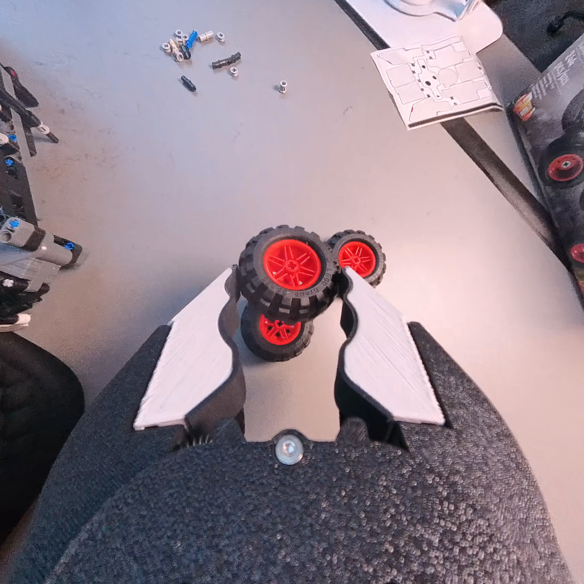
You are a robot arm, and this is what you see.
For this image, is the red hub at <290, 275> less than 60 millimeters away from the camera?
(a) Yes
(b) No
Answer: b
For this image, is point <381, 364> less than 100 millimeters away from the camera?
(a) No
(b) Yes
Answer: b
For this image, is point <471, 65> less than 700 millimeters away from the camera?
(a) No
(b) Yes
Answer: b
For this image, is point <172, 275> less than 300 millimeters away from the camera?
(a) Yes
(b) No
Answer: a
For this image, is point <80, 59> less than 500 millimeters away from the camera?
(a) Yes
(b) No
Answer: a
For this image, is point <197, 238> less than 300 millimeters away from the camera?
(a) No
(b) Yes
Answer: b
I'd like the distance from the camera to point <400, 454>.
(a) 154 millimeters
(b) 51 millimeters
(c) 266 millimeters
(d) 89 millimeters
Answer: b
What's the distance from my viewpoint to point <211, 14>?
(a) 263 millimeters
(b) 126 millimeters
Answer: a
